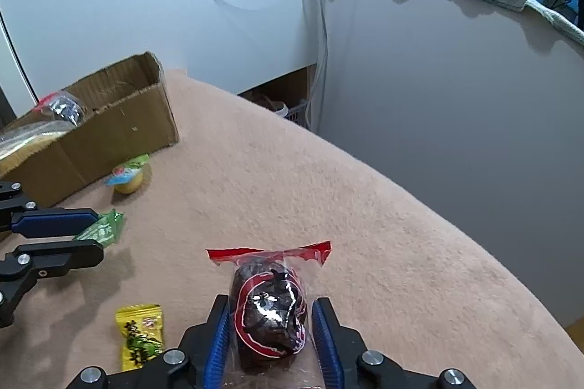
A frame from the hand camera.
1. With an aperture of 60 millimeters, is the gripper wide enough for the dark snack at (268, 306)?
yes
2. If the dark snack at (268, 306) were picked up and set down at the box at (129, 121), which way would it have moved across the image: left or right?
left
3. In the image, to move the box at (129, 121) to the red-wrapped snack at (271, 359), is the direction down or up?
down
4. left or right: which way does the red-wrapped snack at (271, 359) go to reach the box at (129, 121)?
left
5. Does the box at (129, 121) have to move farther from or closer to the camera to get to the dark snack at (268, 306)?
closer
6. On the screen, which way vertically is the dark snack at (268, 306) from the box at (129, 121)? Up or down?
down
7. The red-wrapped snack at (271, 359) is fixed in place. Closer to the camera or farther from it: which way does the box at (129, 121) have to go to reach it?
closer
